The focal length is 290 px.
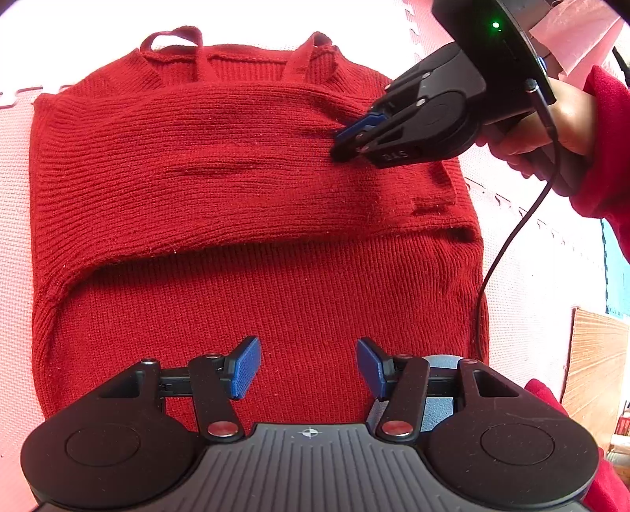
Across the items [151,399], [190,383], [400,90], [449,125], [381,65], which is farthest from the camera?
[381,65]

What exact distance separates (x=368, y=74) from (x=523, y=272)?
38.3 cm

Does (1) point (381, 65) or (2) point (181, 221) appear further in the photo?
(1) point (381, 65)

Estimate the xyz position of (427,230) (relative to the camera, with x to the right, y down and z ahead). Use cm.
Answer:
(11.6, -4.0, 28.7)

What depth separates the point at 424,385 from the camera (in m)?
0.079

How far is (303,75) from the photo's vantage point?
0.257 metres

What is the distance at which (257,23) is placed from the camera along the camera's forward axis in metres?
0.263

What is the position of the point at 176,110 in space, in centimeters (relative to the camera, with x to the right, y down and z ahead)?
(-10.6, -12.3, 18.6)

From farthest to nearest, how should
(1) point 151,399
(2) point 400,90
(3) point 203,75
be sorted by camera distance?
(3) point 203,75, (2) point 400,90, (1) point 151,399

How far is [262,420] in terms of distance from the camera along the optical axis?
22.5cm

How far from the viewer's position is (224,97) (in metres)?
0.200

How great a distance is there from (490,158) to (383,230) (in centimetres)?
29.5

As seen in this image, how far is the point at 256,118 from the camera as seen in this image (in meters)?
0.213

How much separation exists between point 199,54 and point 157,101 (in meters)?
0.087

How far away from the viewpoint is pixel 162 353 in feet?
0.657

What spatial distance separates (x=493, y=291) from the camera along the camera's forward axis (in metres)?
0.358

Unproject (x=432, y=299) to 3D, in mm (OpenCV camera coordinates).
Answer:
(125, 31, 293)

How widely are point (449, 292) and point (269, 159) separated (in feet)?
0.756

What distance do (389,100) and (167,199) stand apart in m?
0.175

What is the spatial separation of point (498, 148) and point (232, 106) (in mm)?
203

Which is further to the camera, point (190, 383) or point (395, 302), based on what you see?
point (395, 302)

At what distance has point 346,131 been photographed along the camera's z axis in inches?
8.80
